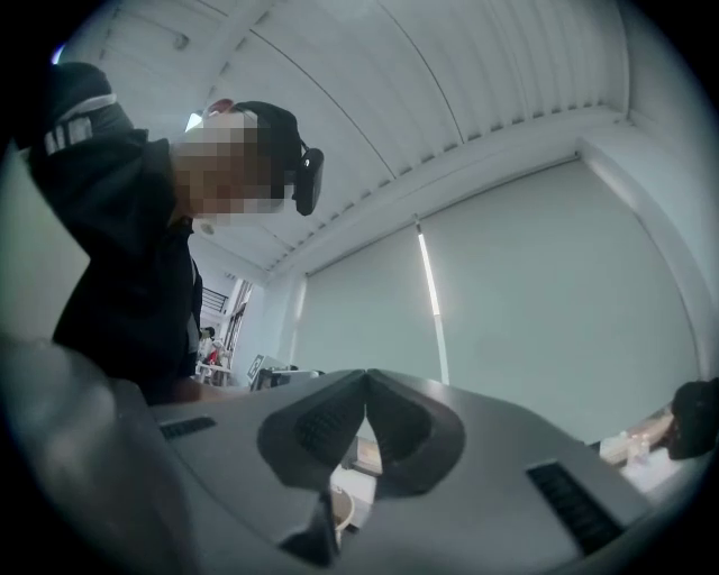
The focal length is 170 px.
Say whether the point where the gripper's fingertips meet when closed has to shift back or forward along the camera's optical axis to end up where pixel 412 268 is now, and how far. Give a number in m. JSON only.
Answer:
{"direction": "forward", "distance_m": 1.338}

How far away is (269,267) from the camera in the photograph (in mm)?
2438

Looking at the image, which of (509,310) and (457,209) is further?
(457,209)

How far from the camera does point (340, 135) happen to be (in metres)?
1.008

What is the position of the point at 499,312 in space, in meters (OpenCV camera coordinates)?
(0.937, 0.171, 1.016)

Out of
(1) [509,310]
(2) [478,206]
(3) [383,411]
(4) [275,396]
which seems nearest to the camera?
(4) [275,396]

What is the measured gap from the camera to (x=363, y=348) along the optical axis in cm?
134.7

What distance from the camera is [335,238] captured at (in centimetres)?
169.3

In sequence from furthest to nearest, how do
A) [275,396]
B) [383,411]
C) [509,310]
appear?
1. [509,310]
2. [383,411]
3. [275,396]

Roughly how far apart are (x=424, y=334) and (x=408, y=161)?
4.831ft

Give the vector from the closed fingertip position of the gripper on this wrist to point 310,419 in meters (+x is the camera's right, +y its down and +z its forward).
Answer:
(-0.019, 0.008, -0.041)

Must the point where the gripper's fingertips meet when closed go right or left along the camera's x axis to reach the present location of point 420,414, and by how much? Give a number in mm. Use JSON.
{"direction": "right", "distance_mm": 32}

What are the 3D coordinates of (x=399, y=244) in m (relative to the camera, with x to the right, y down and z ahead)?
(0.316, -0.428, 1.593)

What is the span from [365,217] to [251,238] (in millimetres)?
1563

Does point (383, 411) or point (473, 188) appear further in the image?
point (473, 188)

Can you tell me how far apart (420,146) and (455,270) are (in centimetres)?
109.4

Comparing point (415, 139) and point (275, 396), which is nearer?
point (275, 396)

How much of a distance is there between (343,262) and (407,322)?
1.012 m

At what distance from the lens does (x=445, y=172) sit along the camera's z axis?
1149mm

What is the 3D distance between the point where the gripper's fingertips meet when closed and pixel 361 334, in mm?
1350

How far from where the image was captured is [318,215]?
1644 millimetres

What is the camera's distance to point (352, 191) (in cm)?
145.4

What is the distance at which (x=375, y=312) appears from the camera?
4.733ft

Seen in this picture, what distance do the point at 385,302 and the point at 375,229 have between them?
71.2 cm

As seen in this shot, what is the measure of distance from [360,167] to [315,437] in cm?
160.9

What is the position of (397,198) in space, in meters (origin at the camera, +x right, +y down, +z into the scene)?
(0.266, -0.790, 1.367)

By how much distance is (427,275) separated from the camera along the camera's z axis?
1.362m
